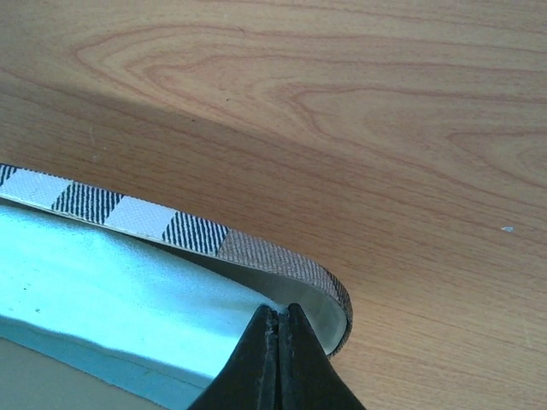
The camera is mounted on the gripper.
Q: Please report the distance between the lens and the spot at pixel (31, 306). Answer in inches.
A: About 5.0 inches.
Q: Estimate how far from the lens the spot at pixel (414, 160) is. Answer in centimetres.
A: 13.9 centimetres.
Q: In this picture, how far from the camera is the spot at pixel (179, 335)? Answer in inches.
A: 4.6 inches or so.
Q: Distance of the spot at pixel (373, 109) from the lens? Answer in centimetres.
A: Somewhere near 14.1 centimetres.
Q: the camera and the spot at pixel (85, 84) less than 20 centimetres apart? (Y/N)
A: Y.
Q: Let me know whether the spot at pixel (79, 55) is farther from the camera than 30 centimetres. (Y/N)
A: N.
